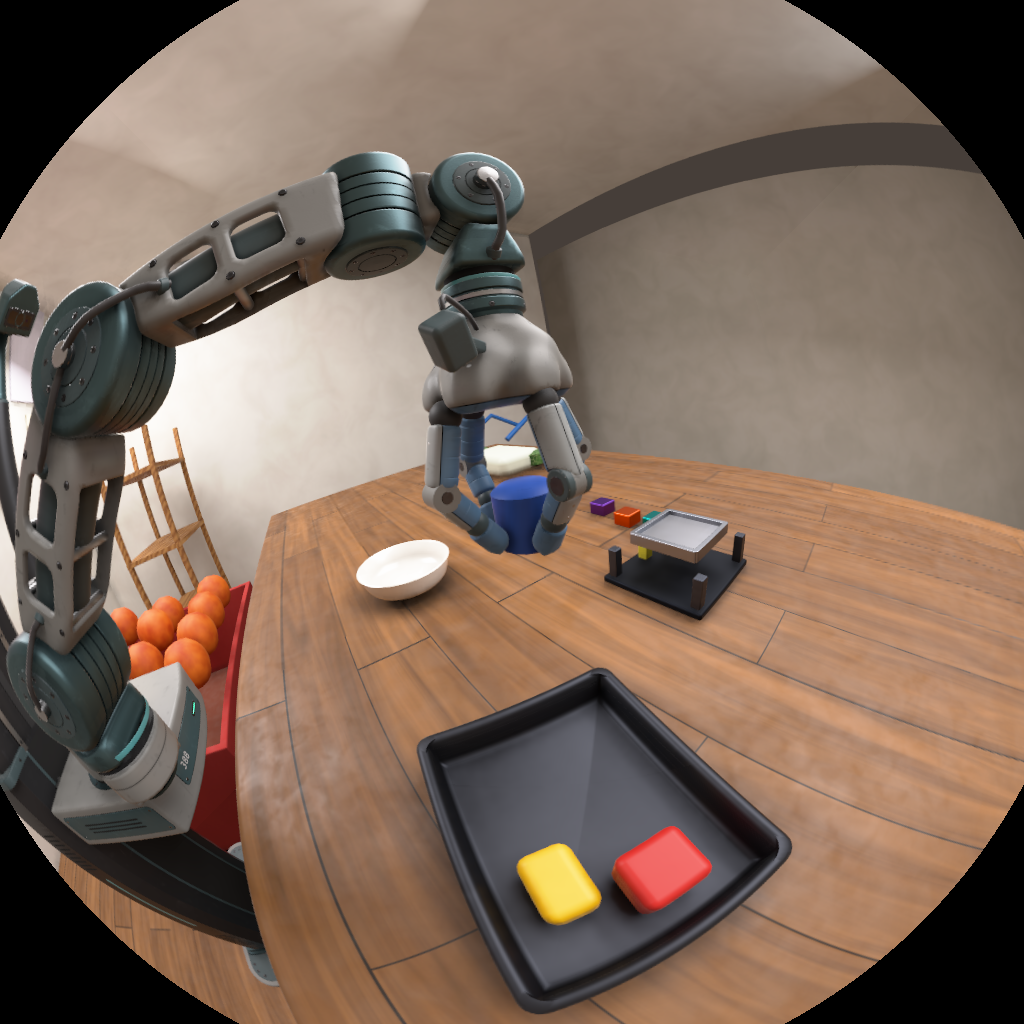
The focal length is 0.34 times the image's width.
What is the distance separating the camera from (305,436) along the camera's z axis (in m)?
2.566

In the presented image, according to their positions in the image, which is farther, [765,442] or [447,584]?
[765,442]

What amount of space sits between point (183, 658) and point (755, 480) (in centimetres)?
179.2

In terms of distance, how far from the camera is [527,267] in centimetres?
341.8

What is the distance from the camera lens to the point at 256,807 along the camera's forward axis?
20.2 cm

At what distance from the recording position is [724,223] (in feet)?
6.987

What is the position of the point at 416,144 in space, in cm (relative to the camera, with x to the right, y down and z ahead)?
(-65.0, -250.0, 136.1)

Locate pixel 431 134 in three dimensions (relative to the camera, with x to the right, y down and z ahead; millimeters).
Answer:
(-532, -2493, 1285)

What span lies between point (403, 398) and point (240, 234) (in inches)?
123.30

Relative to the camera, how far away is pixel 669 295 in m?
3.027

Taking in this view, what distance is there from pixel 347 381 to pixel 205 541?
74.39 inches

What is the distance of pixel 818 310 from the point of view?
184.4 centimetres

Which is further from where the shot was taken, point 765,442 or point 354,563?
point 765,442

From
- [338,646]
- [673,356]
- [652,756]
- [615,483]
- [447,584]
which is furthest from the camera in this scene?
[673,356]

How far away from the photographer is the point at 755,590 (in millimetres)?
428

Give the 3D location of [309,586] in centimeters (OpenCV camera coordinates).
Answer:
(-46.0, 16.9, 69.0)

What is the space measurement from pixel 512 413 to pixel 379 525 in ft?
9.686

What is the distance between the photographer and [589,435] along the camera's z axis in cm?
482.6

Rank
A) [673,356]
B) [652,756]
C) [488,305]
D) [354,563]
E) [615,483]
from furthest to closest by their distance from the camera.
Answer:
[673,356], [615,483], [354,563], [652,756], [488,305]

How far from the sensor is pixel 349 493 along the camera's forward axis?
155.9 centimetres

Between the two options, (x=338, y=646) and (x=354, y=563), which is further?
(x=354, y=563)

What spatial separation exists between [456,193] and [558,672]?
0.465 m

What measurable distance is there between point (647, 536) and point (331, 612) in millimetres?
566
